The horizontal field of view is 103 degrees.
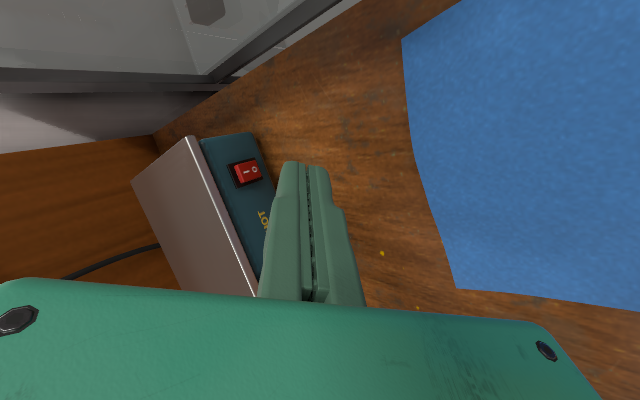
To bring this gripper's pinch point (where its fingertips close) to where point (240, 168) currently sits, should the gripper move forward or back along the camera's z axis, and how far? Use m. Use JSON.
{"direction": "forward", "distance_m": 0.031}

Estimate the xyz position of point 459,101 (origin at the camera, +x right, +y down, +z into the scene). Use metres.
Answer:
(0.065, -0.046, 0.118)

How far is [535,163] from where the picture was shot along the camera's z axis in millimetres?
109

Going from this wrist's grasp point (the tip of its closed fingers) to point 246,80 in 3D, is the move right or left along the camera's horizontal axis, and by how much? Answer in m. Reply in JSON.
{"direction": "left", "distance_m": 0.045}

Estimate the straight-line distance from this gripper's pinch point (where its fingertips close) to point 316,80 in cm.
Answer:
5.6

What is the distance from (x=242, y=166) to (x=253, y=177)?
11 millimetres

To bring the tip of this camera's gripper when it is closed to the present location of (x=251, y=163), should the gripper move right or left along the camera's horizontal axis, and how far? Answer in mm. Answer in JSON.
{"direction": "left", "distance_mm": 39}

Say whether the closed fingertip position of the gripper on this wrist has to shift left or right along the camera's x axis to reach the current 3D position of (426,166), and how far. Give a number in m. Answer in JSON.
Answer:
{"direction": "right", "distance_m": 0.067}

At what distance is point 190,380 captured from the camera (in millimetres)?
35

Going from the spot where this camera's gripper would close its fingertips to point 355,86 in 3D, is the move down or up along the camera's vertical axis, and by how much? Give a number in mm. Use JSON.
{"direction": "up", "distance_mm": 45}

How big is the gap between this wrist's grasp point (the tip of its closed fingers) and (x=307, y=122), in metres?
0.043

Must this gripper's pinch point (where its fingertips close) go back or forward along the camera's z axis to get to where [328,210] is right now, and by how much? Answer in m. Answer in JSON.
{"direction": "back", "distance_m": 0.049}

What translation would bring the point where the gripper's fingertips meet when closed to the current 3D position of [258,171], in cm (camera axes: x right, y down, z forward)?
(-3.5, -0.1, 4.5)

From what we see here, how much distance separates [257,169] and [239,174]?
0.69 inches

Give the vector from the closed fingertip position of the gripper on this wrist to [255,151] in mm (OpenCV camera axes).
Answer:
(-39, -17, 52)

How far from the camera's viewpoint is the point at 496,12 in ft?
0.330

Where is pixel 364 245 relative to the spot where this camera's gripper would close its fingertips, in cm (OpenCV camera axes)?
(4.2, 5.2, 3.5)

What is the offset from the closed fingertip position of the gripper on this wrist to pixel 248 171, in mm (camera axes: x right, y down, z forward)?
(-40, 0, 36)

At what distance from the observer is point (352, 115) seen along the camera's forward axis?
15.2 centimetres
